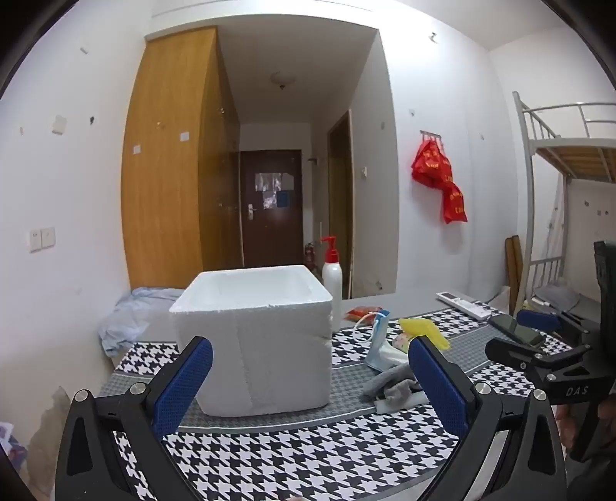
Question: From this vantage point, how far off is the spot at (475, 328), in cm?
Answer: approximately 43.9 cm

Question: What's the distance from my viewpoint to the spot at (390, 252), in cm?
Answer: approximately 159.2 cm

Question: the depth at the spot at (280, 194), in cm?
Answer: approximately 377.7 cm

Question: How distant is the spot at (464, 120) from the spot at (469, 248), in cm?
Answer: approximately 109.9 cm

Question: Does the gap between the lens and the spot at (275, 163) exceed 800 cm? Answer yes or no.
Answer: no

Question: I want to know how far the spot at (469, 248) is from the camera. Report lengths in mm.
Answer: approximately 1624 mm

